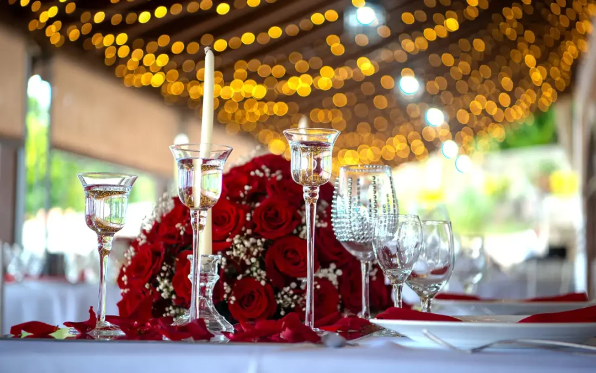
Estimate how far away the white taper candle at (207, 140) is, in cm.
104.3
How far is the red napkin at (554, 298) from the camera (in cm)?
143.3
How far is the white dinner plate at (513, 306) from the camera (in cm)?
126.5
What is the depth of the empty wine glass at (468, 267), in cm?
191.7
